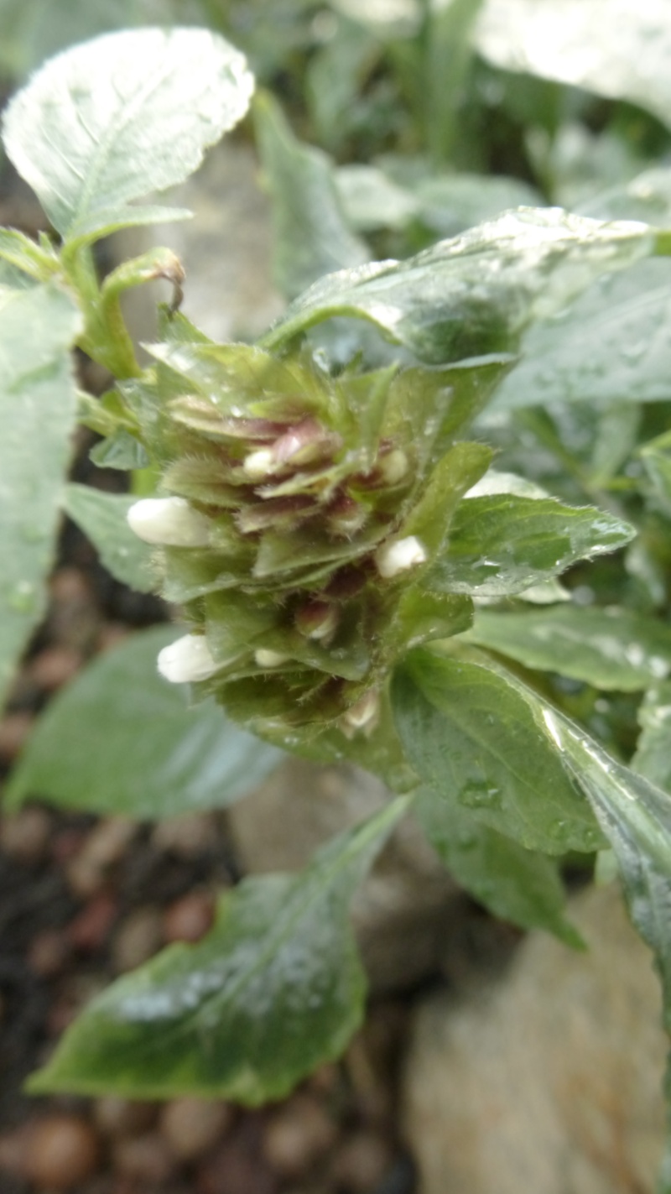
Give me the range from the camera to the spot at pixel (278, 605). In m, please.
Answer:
0.154
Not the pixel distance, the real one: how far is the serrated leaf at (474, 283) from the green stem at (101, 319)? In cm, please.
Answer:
4.7
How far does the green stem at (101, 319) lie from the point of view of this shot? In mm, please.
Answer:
157
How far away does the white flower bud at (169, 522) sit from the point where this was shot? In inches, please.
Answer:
6.0
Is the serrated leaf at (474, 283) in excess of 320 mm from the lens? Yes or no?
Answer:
no
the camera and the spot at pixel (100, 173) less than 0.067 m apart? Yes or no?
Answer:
no
